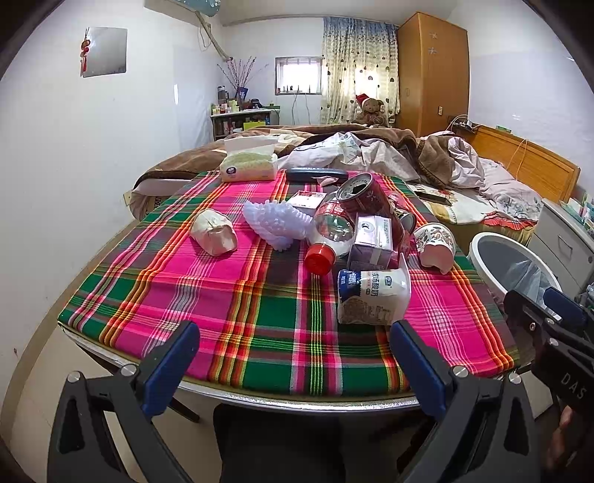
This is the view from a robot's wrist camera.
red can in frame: Y.
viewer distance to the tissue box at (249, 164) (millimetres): 502
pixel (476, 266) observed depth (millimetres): 266
